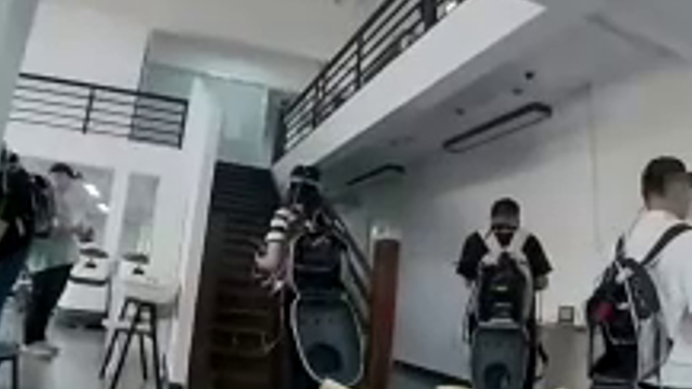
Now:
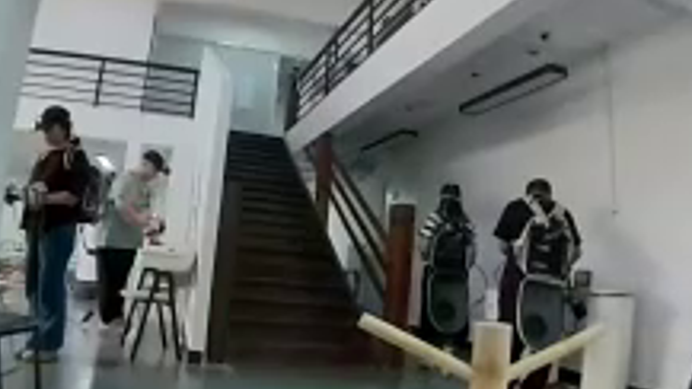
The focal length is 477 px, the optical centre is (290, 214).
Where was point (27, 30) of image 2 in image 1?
[17, 55]
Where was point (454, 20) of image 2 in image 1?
[440, 59]
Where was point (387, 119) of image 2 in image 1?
[373, 154]
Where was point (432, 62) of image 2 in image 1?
[418, 99]
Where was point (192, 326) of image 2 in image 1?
[174, 358]
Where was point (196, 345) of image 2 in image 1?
[177, 378]
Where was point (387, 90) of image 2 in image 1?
[373, 126]
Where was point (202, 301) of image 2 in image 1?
[184, 333]
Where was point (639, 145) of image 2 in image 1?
[621, 182]
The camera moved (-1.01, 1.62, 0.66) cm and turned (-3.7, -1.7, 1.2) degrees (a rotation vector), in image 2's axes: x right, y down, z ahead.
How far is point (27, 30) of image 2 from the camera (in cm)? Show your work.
In image 1: (17, 55)
Lens distortion: too large to triangulate
Depth by eye ≈ 141.0 cm
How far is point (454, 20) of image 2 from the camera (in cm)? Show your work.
In image 1: (440, 59)
Lens distortion: too large to triangulate
Depth by eye ≈ 307.8 cm
